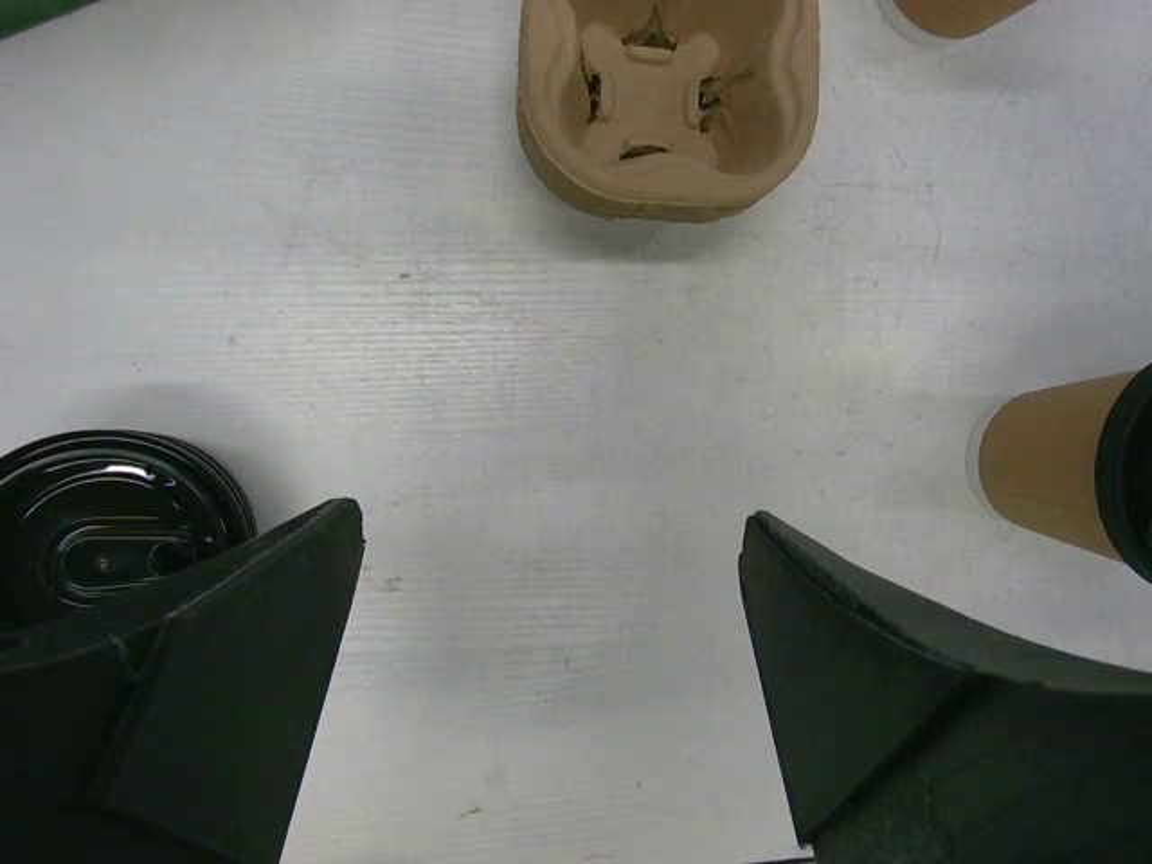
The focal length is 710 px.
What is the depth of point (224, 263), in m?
0.287
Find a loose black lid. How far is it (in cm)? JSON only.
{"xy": [117, 530], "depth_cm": 24.3}
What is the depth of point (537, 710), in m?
0.310
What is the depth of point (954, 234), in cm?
33.2
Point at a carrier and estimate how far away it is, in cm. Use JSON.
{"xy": [666, 99], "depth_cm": 28.6}
